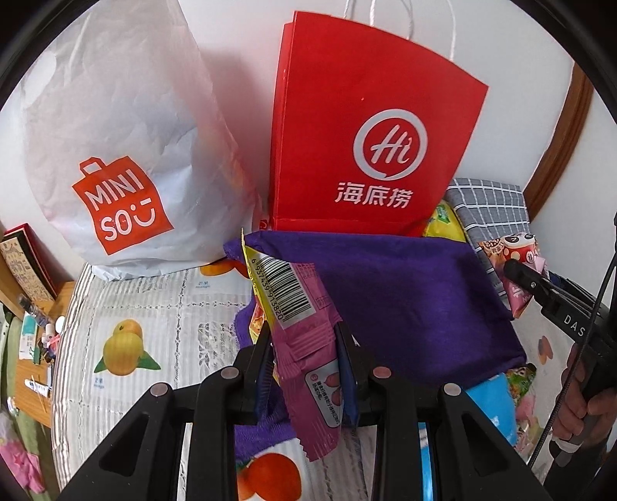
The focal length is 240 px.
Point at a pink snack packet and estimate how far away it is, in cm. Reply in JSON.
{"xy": [300, 312], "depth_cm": 10.0}
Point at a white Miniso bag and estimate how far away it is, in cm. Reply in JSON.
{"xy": [134, 169], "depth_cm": 13.9}
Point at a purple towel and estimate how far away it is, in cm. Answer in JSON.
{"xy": [420, 301], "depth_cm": 27.3}
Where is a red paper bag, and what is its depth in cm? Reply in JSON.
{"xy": [376, 117], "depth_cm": 18.0}
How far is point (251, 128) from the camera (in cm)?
26.5
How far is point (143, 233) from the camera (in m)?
0.186
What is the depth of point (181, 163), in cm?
15.3
